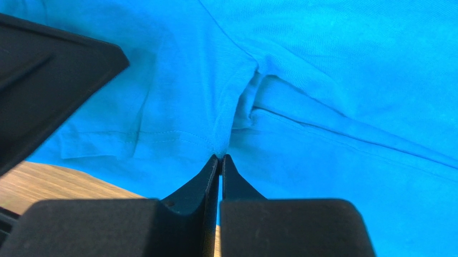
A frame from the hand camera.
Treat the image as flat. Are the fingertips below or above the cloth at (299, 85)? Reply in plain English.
The fingertips appear below the cloth at (299, 85) in the image.
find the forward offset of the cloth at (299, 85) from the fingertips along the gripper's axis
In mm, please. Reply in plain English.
It's 32 millimetres.
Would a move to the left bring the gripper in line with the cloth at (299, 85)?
No
